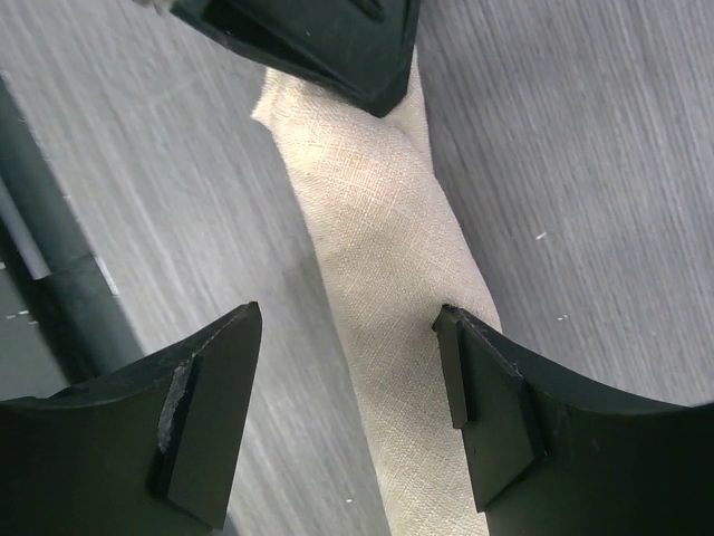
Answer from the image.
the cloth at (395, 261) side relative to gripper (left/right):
right
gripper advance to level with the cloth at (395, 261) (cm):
1.2
